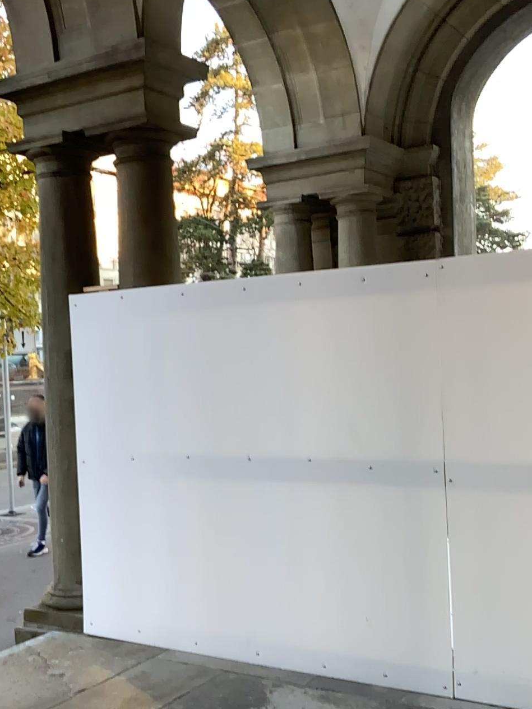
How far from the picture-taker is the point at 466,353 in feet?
13.8

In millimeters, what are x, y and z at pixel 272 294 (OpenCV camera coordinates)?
(34, -320, 4755)

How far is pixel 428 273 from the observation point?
430 cm

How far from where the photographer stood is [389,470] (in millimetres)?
4421

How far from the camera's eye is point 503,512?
13.5 ft

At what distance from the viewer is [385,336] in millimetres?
4418

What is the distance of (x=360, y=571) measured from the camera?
14.8 feet

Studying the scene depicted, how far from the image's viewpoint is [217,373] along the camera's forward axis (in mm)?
4947

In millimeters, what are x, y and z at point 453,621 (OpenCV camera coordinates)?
(894, 1277, 4245)

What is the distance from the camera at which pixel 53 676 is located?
15.5ft

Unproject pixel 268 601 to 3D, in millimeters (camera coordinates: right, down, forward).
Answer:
(12, 1327, 4799)

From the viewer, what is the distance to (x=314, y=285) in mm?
4616
